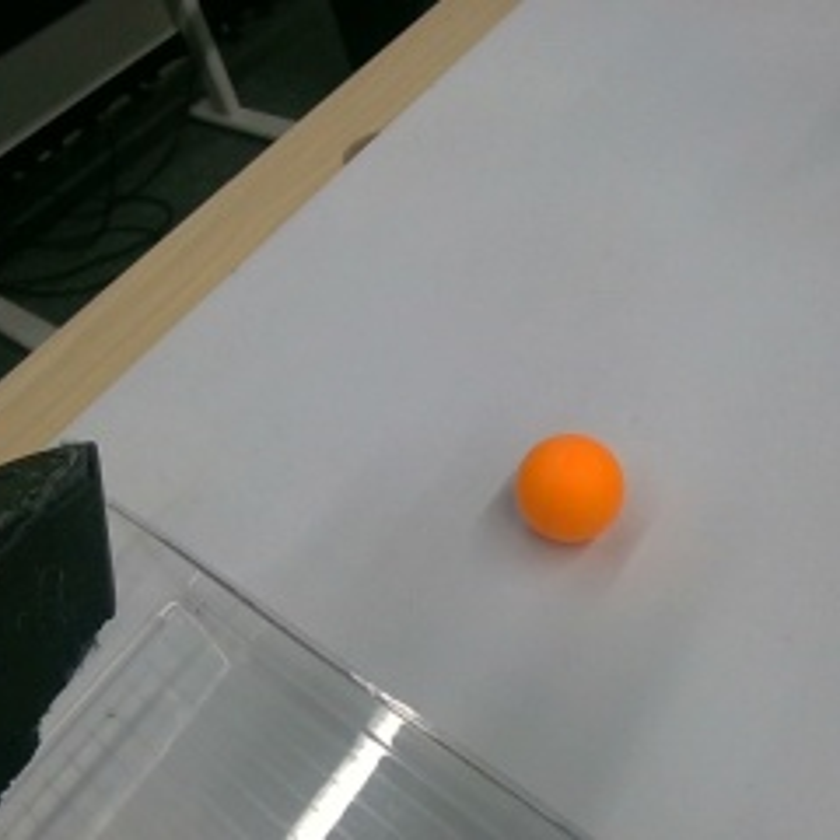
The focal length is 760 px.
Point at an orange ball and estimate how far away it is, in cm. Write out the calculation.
Pixel: (568, 481)
Edge pixels: (516, 488), (621, 488)
Apparent size = 621 - 516 = 105 px
Real size: about 3.9 cm
Depth = focal length * real size / apparent size = 760 * 3.9 / 105 = 28.2 cm
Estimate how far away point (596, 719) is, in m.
0.261
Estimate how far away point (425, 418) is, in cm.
35.6
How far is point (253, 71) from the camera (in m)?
2.137
